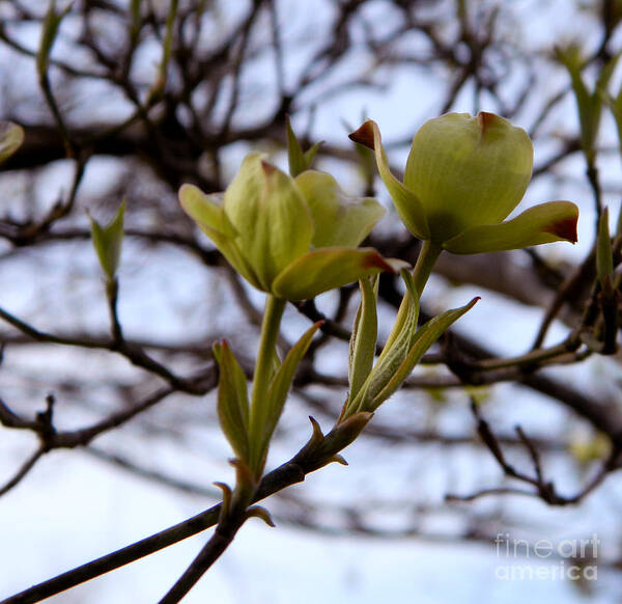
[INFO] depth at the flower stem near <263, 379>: 17.1 cm.
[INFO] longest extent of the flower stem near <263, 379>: 2.8 cm.
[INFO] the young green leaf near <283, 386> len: 2.3 cm.
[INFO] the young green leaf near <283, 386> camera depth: 17.0 cm.
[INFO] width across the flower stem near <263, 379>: 0.3 cm.
